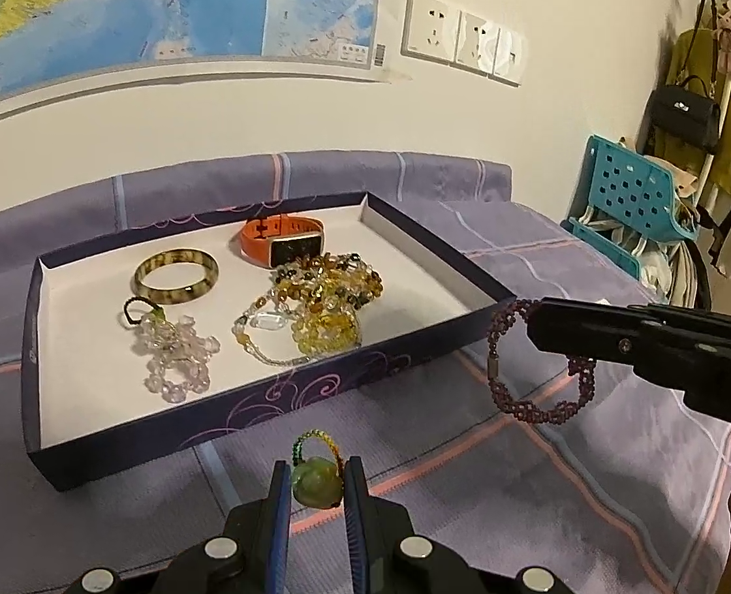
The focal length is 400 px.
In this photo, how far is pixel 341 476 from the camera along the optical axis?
11.4 cm

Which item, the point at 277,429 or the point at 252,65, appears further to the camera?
the point at 252,65

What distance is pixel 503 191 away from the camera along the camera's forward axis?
648 millimetres

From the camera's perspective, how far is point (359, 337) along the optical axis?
0.808 ft

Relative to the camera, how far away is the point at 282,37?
0.35 metres

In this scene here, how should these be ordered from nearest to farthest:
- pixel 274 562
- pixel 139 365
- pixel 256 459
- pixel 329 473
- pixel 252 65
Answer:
pixel 274 562 < pixel 329 473 < pixel 256 459 < pixel 139 365 < pixel 252 65

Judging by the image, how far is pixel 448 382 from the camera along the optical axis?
23.2 centimetres

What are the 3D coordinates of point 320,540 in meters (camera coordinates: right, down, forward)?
(-0.017, 0.098, 0.139)

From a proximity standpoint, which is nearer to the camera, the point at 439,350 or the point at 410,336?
the point at 410,336

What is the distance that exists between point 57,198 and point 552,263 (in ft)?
1.67

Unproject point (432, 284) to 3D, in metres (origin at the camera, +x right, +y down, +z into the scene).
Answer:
(0.054, -0.011, 0.322)

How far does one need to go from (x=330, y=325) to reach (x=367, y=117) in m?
0.33

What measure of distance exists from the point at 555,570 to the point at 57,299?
353 mm

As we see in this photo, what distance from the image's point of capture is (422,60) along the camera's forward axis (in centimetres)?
45.8

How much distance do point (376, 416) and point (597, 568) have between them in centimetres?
14.5

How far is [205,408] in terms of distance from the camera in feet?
0.51

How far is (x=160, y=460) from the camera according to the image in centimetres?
15.3

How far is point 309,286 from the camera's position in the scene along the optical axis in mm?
270

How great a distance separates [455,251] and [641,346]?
205mm

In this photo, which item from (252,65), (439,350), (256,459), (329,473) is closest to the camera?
(329,473)

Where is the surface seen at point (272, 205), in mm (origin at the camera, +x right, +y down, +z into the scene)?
(-77, -80, 333)

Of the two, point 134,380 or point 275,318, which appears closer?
point 134,380

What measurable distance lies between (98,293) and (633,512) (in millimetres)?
379
